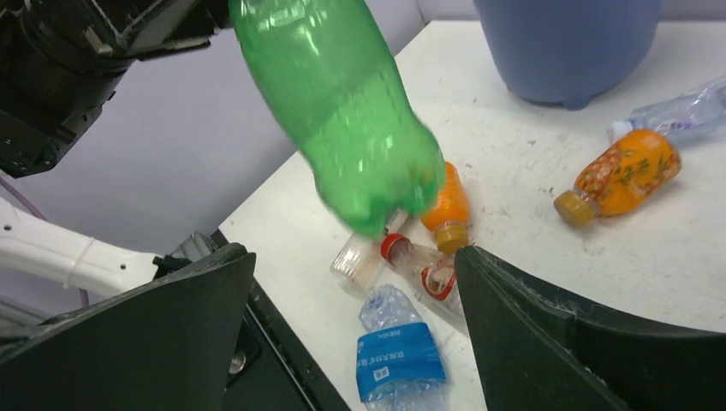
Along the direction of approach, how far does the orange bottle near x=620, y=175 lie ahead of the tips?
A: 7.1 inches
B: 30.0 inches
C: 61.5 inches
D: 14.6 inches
A
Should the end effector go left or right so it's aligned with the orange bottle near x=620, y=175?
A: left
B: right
B
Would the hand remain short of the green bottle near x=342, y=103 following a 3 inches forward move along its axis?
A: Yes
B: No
B
